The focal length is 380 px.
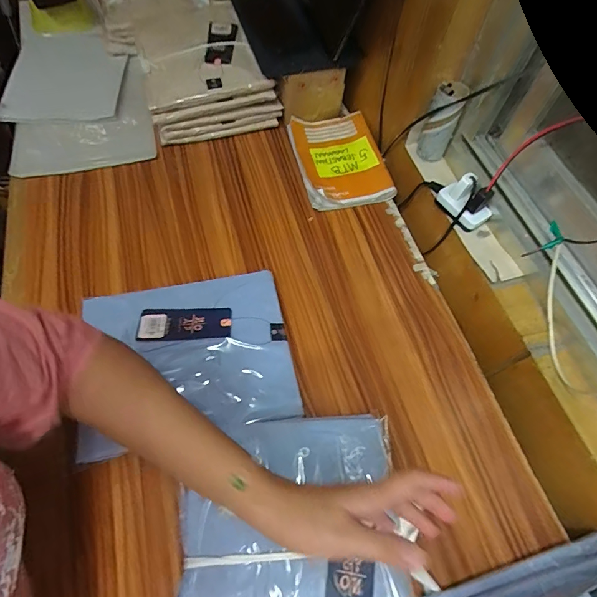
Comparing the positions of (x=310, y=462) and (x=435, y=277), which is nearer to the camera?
(x=310, y=462)

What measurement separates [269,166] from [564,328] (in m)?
0.514

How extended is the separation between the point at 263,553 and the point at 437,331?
0.351 meters

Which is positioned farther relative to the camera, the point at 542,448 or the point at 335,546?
the point at 542,448

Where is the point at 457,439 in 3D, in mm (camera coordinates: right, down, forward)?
(195, 172, 462)

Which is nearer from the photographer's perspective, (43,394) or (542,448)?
(43,394)

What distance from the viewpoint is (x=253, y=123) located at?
2.267 feet

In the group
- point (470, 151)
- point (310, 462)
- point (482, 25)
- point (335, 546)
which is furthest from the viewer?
point (470, 151)

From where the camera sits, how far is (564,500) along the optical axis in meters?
0.444

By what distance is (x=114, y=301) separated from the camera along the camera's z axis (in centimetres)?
50.2

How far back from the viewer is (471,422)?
0.471 meters

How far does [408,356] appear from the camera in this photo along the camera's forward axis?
0.514 metres

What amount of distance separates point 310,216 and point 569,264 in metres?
0.362

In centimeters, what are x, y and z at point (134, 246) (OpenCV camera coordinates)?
(-31.6, -10.0, 72.5)

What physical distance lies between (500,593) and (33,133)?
93.8 centimetres

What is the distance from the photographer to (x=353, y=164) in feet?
2.196

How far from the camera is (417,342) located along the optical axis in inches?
20.66

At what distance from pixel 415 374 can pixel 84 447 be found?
403mm

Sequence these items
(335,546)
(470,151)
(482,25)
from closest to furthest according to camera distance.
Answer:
(335,546) → (482,25) → (470,151)

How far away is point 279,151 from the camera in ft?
2.302

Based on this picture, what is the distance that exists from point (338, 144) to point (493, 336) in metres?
0.424

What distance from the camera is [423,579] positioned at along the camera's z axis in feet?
1.290

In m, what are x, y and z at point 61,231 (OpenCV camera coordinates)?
(-0.443, -0.125, 0.704)
